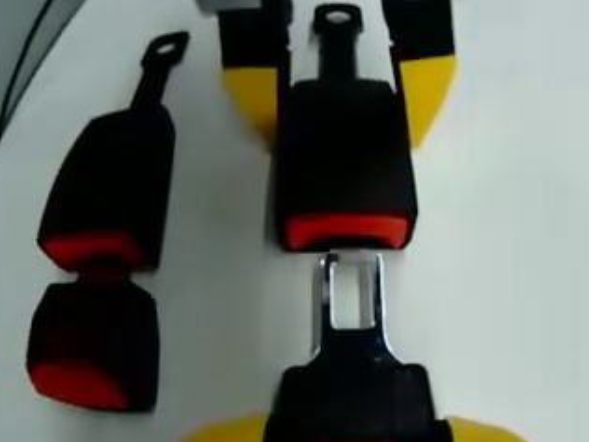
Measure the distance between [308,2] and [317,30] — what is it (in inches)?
1.93

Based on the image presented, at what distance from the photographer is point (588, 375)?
4.73 inches

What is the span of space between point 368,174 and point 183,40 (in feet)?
0.526

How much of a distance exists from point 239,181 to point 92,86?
13.7cm

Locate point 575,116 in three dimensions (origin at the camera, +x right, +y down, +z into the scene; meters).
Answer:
(0.157, -0.064, 0.179)

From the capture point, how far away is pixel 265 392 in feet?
0.441

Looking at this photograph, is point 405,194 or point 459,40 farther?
point 459,40

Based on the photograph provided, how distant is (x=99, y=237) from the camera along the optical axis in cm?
13.4

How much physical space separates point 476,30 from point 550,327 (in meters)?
0.188

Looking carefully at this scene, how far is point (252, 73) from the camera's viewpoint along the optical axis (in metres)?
0.135

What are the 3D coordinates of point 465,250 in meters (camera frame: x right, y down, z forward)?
(0.070, 0.012, 0.151)

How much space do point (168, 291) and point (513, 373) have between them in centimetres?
14.2

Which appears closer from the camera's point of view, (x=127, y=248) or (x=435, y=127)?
(x=127, y=248)

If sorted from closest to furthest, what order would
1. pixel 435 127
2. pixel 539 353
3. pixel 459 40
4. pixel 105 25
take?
pixel 539 353
pixel 435 127
pixel 459 40
pixel 105 25

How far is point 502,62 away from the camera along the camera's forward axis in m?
0.201

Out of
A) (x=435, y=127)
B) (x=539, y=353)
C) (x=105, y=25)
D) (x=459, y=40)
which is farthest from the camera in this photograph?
(x=105, y=25)

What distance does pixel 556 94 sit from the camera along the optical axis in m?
0.187

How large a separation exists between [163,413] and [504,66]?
9.86 inches

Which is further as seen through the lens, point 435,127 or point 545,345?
point 435,127

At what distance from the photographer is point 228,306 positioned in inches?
5.93

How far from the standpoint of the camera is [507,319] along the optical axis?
5.37 inches

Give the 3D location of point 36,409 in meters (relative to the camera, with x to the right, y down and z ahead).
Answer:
(-0.122, 0.082, 0.138)

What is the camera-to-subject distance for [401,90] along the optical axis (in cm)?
13.3
